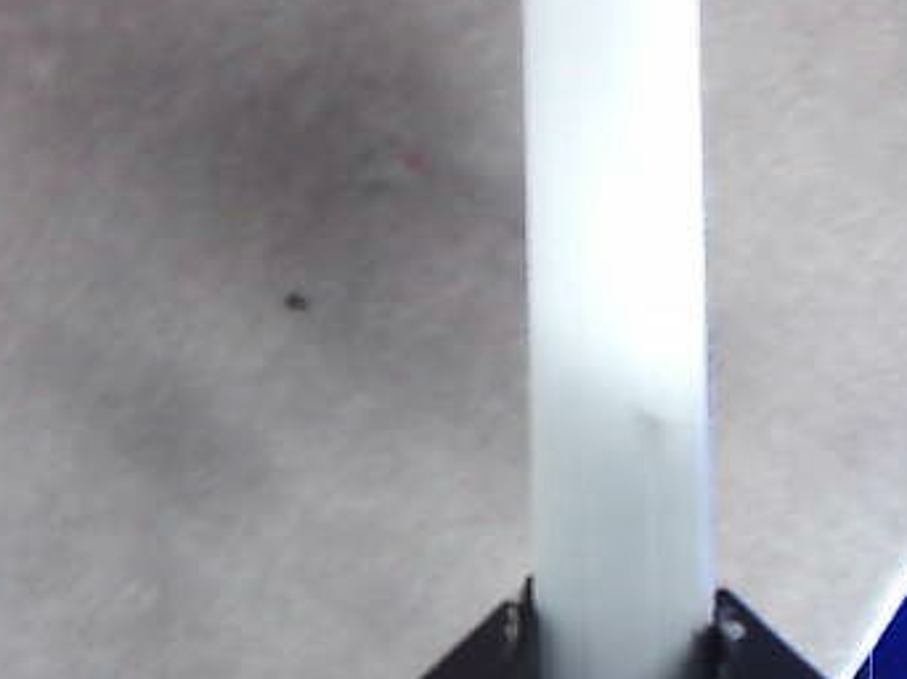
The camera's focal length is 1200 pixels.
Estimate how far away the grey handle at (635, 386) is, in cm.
11.5
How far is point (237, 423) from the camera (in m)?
0.282
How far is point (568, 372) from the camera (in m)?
0.114
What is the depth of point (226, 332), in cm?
28.4
